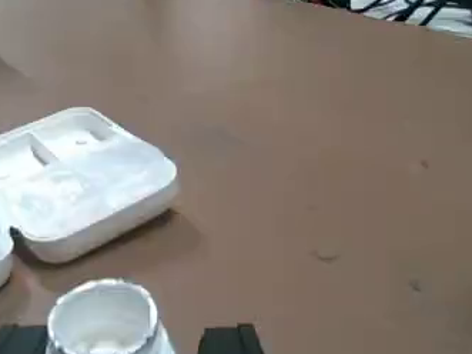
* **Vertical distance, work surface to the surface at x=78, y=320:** 5.0 cm.
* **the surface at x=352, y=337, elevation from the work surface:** 0.0 cm.
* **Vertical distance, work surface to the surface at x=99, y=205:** 1.9 cm.
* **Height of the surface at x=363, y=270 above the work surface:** 0.0 cm.
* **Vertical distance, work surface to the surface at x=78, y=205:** 1.8 cm.
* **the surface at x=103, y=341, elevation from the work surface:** 4.4 cm.
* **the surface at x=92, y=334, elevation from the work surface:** 4.6 cm.
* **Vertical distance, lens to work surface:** 14.7 cm.
